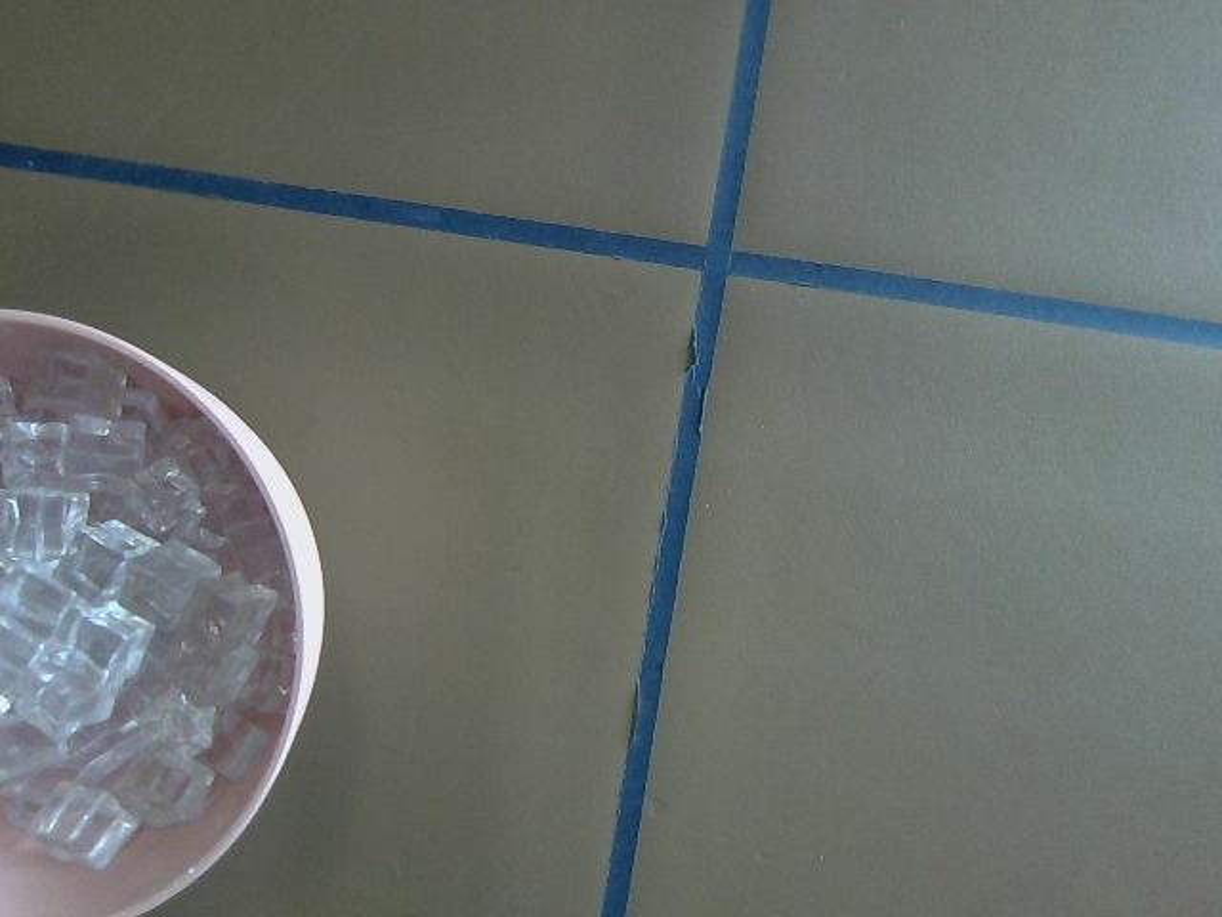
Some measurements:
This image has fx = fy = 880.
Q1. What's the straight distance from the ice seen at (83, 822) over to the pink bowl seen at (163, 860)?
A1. 0.036 meters or so.

